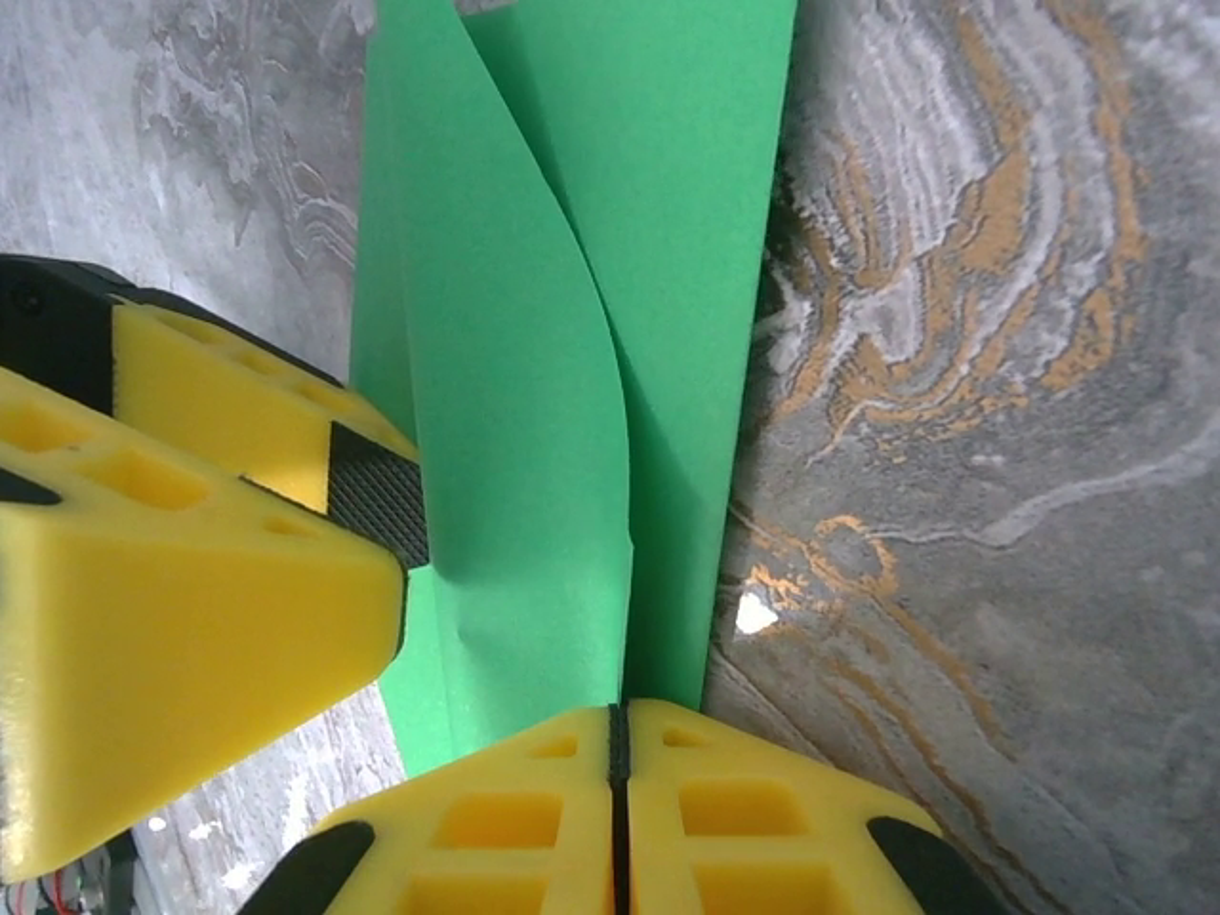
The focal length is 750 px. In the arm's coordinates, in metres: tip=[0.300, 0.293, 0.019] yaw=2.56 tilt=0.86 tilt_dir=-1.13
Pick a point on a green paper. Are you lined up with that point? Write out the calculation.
Green paper: pixel (519, 624)
Where the gripper would land if lowered vertically: (650, 727)
Error right in the image ~ -0.016 m
Error up in the image ~ 0.012 m
Image right, in the arm's axes = (cos(yaw), sin(yaw)) = (cos(2.56), sin(2.56)) = (-0.836, 0.549)
Image up, in the arm's axes = (-sin(yaw), cos(yaw)) = (-0.549, -0.836)
Move = error right * image right + error up * image up = -0.016 * (-0.836, 0.549) + 0.012 * (-0.549, -0.836) = (0.007, -0.019) m
Goal = tip + move = (0.300, 0.293) + (0.007, -0.019) = (0.307, 0.274) m
Length of the move = sqrt(0.007**2 + (-0.019)**2) = 0.02025 m
Lined up (within 0.02 m)? 0.02025 >= 0.02, so no
